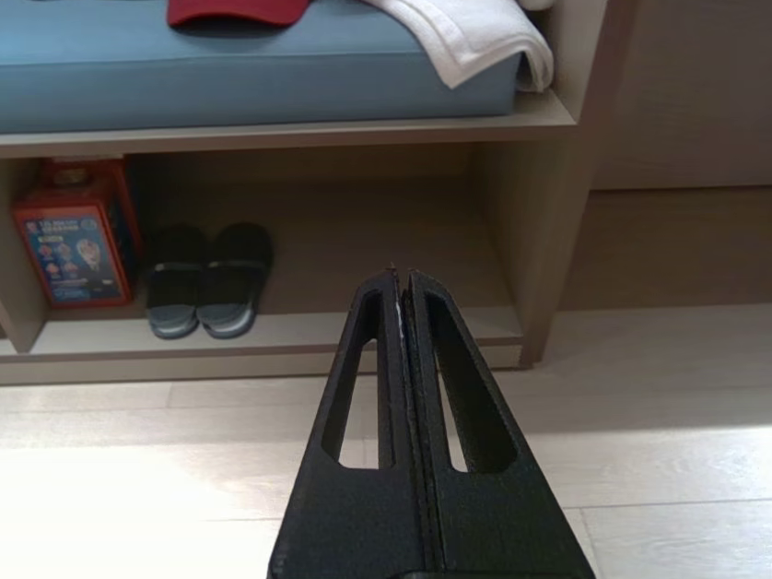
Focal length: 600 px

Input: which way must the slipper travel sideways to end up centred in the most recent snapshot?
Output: Right
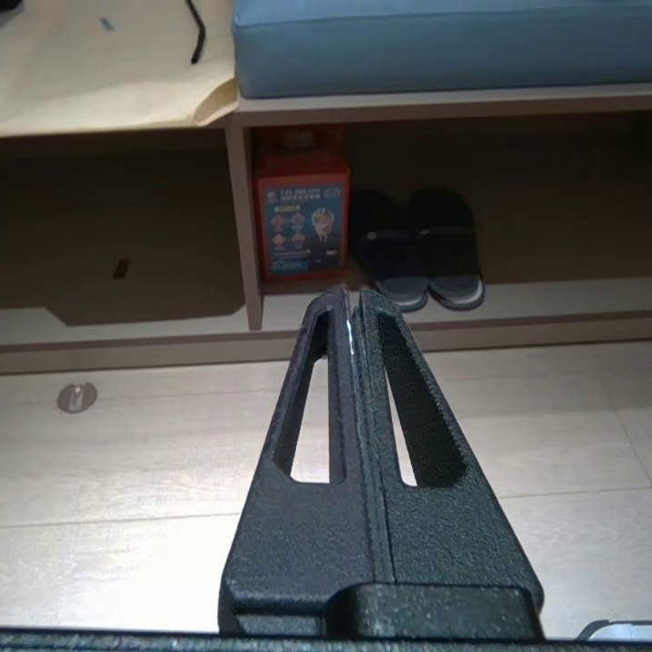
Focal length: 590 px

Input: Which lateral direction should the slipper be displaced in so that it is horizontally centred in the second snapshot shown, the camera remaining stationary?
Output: Left
